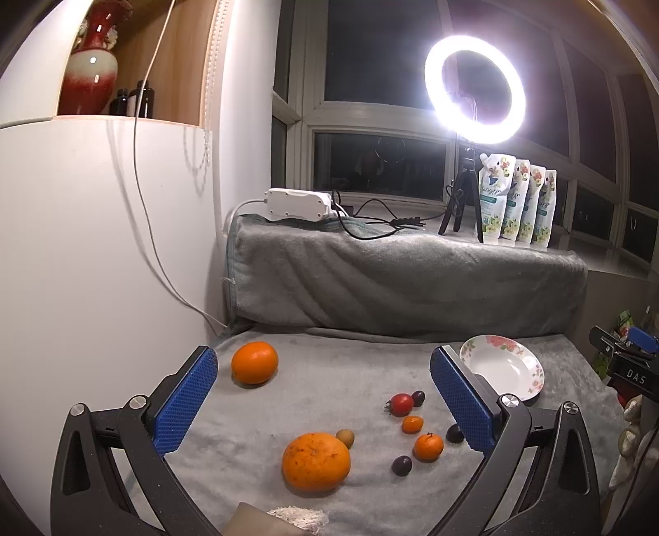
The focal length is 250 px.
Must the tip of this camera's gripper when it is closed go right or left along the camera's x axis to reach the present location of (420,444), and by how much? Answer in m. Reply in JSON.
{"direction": "right", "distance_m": 0.116}

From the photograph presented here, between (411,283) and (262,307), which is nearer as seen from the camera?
(411,283)

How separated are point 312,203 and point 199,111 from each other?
0.274 m

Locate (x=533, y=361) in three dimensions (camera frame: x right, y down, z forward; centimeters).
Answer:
(39.4, 16.6, 33.6)

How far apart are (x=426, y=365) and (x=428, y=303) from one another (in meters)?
0.113

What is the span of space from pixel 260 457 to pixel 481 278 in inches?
17.87

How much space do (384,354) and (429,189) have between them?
3.136 feet

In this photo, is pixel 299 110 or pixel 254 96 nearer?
pixel 254 96

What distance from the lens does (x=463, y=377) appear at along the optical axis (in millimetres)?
79

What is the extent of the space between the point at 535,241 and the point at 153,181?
0.886m

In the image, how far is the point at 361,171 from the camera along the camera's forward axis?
3.702 feet

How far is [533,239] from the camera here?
21.61 inches

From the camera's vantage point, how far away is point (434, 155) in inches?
40.71

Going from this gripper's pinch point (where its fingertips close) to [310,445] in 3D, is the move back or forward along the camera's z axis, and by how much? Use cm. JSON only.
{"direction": "forward", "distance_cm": 9.0}

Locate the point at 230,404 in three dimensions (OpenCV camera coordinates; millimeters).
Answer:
(-136, 189, 314)

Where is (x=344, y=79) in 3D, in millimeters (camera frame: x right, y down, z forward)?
(91, -893, 912)

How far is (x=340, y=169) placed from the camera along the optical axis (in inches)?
44.87

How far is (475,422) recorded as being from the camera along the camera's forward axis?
6.4 centimetres

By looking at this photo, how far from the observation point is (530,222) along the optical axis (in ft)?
1.698

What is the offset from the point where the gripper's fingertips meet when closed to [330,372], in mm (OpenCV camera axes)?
(9, 127, 262)

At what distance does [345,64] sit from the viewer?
34.65 inches

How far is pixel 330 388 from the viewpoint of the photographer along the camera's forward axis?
36.0cm

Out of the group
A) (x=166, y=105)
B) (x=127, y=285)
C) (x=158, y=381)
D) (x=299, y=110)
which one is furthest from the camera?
(x=299, y=110)

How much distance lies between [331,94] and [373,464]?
1267mm

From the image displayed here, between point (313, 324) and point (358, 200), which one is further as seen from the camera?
point (358, 200)

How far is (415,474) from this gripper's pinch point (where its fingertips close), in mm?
245

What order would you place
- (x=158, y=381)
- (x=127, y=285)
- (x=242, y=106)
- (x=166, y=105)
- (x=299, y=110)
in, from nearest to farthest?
(x=127, y=285), (x=158, y=381), (x=166, y=105), (x=242, y=106), (x=299, y=110)
